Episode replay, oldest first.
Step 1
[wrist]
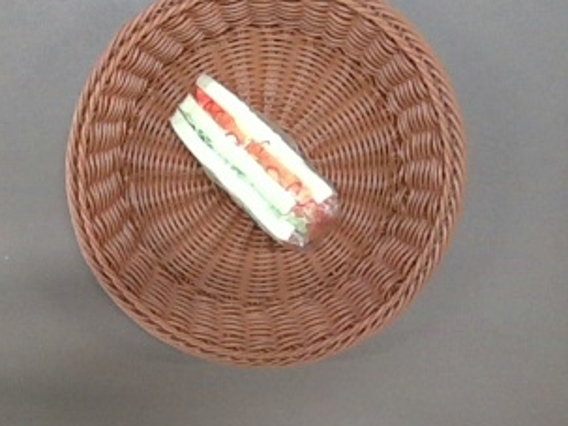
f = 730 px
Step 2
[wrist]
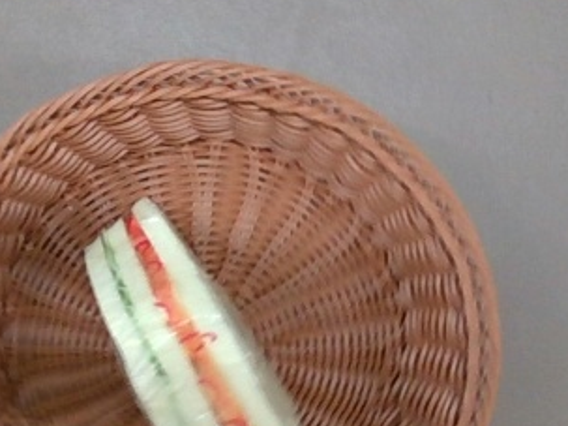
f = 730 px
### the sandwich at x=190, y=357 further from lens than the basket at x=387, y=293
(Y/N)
N

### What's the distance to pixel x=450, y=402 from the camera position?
about 374 mm

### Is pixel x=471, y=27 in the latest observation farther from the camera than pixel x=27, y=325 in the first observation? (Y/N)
N

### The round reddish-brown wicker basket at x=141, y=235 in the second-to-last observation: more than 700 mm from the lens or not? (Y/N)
N

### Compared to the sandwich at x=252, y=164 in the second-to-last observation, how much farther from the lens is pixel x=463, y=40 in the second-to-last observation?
about 101 mm

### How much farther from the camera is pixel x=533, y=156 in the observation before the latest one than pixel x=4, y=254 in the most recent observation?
247 mm

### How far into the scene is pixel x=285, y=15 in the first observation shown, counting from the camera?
about 554 mm

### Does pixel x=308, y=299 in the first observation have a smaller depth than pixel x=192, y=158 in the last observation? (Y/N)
N

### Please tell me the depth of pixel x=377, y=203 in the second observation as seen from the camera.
about 375 mm

